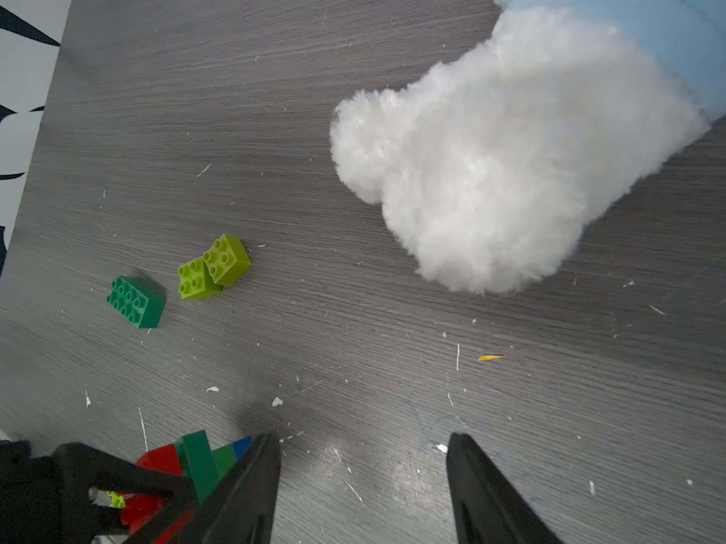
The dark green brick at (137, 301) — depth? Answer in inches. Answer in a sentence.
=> In this image, the depth of the dark green brick at (137, 301) is roughly 12.8 in.
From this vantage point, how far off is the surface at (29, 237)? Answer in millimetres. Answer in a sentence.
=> The surface at (29, 237) appears at a camera distance of 502 mm.
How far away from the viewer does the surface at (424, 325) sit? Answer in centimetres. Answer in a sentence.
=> Seen from the camera, the surface at (424, 325) lies at a depth of 21.6 cm.
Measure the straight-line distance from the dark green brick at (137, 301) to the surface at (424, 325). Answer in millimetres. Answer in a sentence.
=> A straight line from the dark green brick at (137, 301) to the surface at (424, 325) would be 299 mm long.
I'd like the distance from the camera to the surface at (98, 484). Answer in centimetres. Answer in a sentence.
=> The estimated depth of the surface at (98, 484) from the camera is 15.8 cm.
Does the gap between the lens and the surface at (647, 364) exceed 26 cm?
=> no
